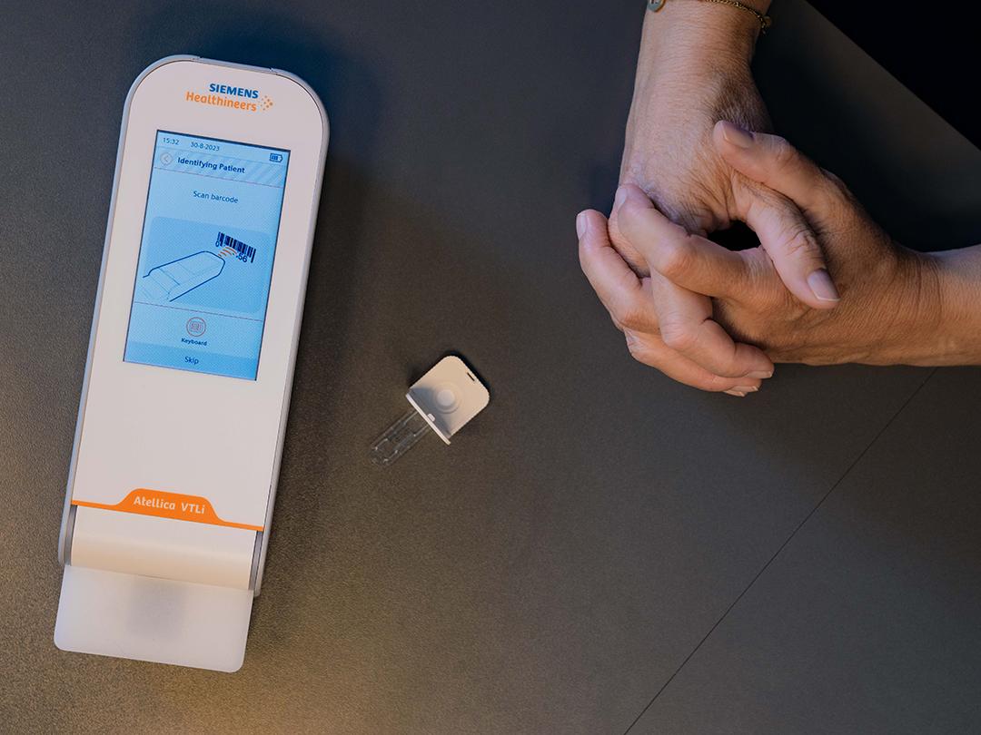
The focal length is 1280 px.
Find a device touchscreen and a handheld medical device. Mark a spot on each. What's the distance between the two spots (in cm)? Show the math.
Device touchscreen: at (207, 254), depth ≈ 56.8 cm
Handheld medical device: at (193, 365), depth ≈ 57.0 cm
Difference in the image plane ≈ 4.9 cm
Depth difference = 57.0 − 56.8 = 0.2 cm
Straight-line distance = √(difference in the image plane² + depth difference²) = √(4.9² + 0.2²) = 4.9 cm
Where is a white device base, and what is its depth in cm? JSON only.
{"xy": [153, 620], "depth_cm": 57.1}
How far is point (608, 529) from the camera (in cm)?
60.0
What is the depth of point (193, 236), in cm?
56.8
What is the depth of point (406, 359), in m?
0.592
